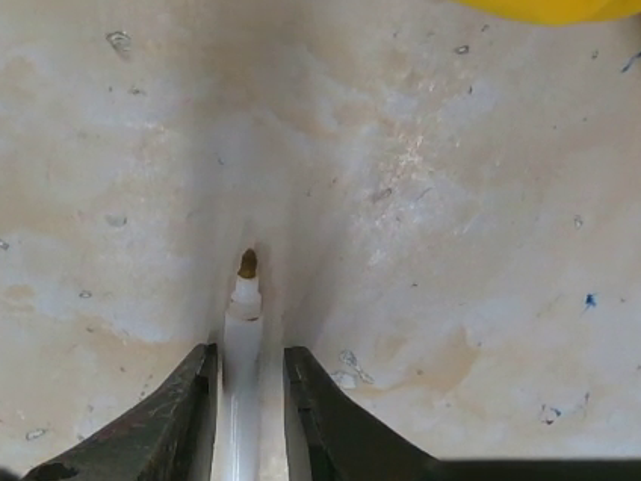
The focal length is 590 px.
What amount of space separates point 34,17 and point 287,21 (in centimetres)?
4.9

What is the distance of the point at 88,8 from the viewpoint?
0.11 metres

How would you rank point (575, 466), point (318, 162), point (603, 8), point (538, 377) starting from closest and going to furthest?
point (575, 466)
point (603, 8)
point (318, 162)
point (538, 377)

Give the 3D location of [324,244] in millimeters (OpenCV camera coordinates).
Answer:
(1, 1, 137)

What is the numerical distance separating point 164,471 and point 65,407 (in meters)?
0.10

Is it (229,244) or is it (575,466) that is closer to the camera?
(575,466)

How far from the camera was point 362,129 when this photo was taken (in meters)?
0.13

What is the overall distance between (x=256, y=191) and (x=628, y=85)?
79 millimetres

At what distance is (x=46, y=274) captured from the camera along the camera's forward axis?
0.442ft

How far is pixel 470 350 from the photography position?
0.500 ft

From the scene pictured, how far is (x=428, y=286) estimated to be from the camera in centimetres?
14.3

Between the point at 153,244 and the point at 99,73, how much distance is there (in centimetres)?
3.9

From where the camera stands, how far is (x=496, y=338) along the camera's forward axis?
0.15 m

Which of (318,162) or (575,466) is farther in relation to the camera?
(318,162)

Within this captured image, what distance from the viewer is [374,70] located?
0.12 metres

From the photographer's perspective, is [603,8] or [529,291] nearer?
[603,8]

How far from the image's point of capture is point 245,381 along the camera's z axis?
0.15 m

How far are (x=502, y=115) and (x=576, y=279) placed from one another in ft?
0.15

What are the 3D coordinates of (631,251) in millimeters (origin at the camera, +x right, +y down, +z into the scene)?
(72, 3, 143)

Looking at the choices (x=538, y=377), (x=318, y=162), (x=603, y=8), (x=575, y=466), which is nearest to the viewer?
(x=575, y=466)

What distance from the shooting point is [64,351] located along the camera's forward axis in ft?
0.47

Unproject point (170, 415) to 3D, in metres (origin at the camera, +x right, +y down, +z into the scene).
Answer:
(-0.024, 0.027, 0.090)

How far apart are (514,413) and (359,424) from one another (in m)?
0.09
